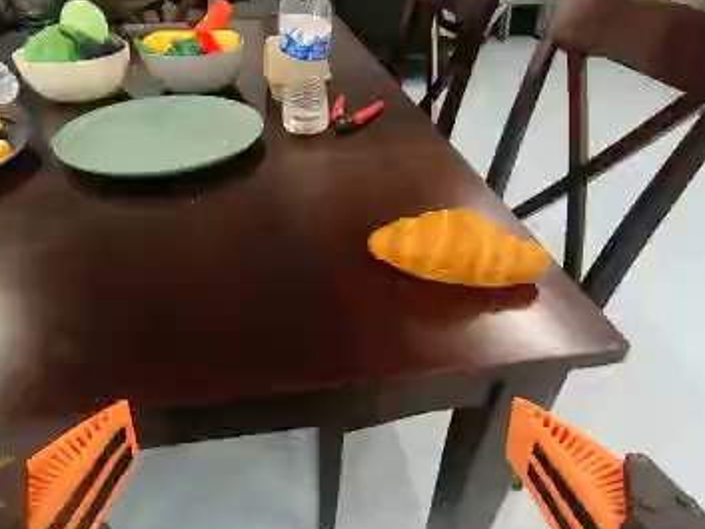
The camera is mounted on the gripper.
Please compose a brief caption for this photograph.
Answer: Gripper facing a dark wooden dining table
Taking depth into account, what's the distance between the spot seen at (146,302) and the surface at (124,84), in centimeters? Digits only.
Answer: 58
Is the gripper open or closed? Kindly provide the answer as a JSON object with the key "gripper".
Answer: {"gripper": "open"}
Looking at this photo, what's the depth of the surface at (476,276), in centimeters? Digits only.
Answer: 38
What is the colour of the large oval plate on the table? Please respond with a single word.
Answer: Green
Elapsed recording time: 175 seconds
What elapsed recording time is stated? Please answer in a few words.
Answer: 175 seconds
